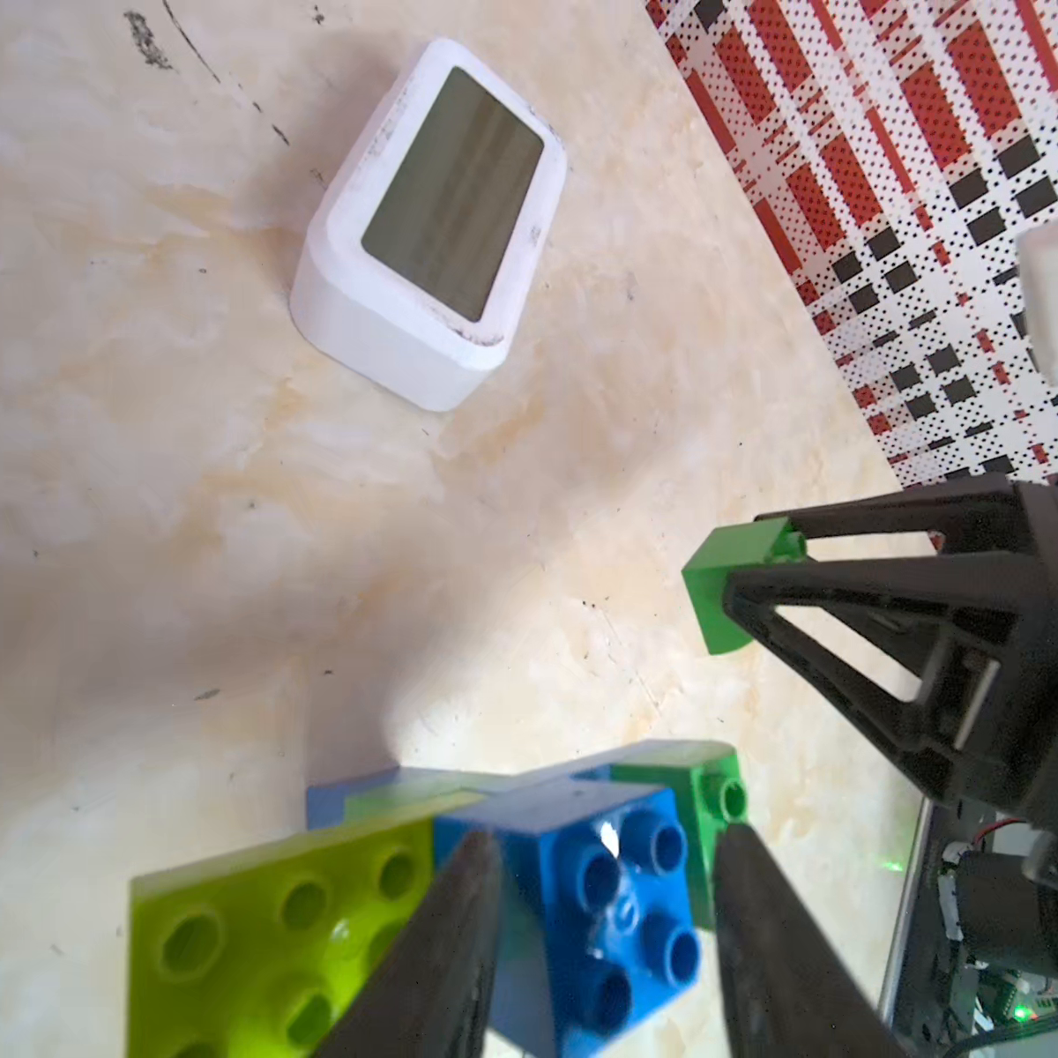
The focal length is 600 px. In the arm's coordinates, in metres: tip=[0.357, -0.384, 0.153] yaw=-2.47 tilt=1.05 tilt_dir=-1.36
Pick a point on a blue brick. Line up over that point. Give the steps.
Blue brick: at (599, 957)
Going straight down, the gripper lands at: (597, 858)
Offset right in the picture ≈ 0.001 m
Offset up in the picture ≈ -0.013 m
Picture right, in the arm's axes = (cos(yaw), sin(yaw)) = (cos(-2.47), sin(-2.47)) = (-0.783, -0.622)
Picture up, in the arm's axes = (-sin(yaw), cos(yaw)) = (0.622, -0.783)
Move = offset right * picture right + offset up * picture up = 0.001 * (-0.783, -0.622) + (-0.013) * (0.622, -0.783) = (-0.009, 0.010) m
Goal = tip + move = (0.357, -0.384) + (-0.009, 0.010) = (0.348, -0.374) m
Distance to move = sqrt((-0.009)^2 + 0.010^2) = 0.013 m
Lined up before the move (within 0.02 m)? 0.013 < 0.02, so yes
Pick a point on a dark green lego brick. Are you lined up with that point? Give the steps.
Dark green lego brick: at (746, 545)
Going straight down, the gripper lands at: (597, 858)
Offset right in the picture ≈ 0.081 m
Offset up in the picture ≈ 0.080 m
Picture right, in the arm's axes = (cos(yaw), sin(yaw)) = (cos(-2.47), sin(-2.47)) = (-0.783, -0.622)
Picture up, in the arm's axes = (-sin(yaw), cos(yaw)) = (0.622, -0.783)
Move = offset right * picture right + offset up * picture up = 0.081 * (-0.783, -0.622) + 0.080 * (0.622, -0.783) = (-0.014, -0.113) m
Goal = tip + move = (0.357, -0.384) + (-0.014, -0.113) = (0.343, -0.497) m
Distance to move = sqrt((-0.014)^2 + (-0.113)^2) = 0.114 m
Lined up (within 0.02 m)? 0.114 >= 0.02, so no
